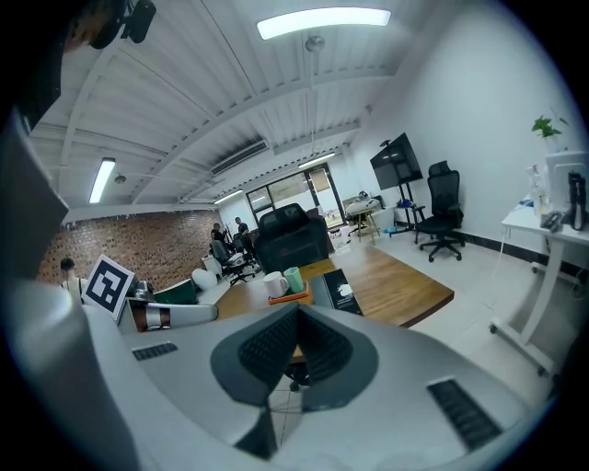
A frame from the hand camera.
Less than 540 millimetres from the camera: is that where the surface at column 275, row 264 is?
Nope.
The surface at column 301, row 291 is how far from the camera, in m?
0.535
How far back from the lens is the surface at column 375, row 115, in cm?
200.0
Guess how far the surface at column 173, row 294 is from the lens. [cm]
211.0
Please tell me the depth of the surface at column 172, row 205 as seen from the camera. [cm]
293.4
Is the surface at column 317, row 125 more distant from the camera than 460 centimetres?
Nope.
